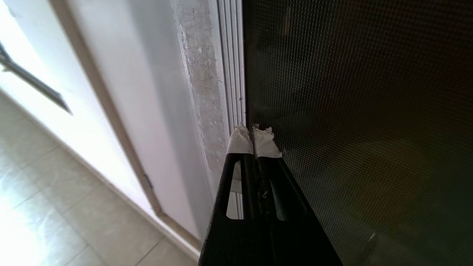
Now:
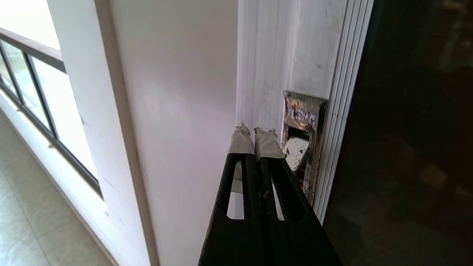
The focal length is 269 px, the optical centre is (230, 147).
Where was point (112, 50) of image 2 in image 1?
out of view
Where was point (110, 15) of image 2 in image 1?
out of view
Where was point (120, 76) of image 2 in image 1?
out of view
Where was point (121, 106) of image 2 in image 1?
out of view
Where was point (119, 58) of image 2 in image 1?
out of view
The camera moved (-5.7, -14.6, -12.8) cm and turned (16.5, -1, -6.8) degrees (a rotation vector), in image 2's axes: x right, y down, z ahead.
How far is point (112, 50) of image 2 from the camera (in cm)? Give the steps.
In image 1: out of view, so can't triangulate
Estimated depth ≈ 85.4 cm
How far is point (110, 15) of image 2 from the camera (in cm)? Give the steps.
In image 1: out of view, so can't triangulate
Estimated depth ≈ 81.0 cm
